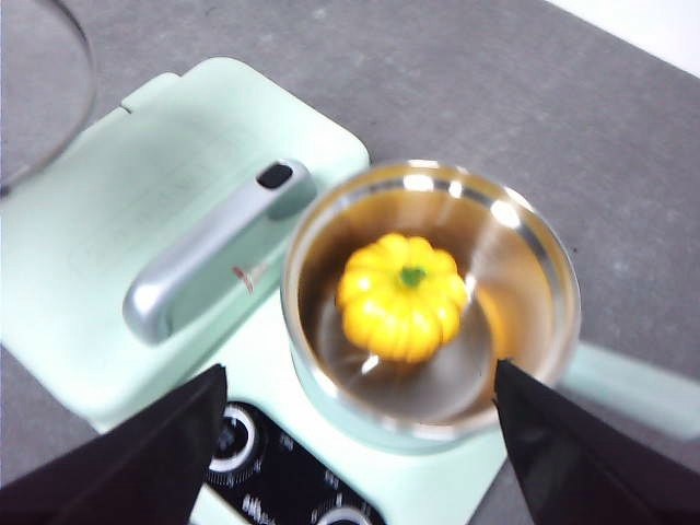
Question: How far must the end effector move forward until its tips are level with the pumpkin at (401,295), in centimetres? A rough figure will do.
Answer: Roughly 16 cm ahead of the tips.

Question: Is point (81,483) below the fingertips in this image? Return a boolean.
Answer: True.

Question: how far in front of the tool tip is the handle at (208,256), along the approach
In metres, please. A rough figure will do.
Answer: Approximately 0.15 m.

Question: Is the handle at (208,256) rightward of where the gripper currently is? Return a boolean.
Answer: False

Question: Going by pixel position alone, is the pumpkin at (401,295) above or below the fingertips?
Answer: In the photo, the pumpkin at (401,295) is above the fingertips.

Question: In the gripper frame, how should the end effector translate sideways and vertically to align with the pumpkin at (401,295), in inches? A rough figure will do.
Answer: It's 1 in to the right and 2 in down in the gripper's frame.

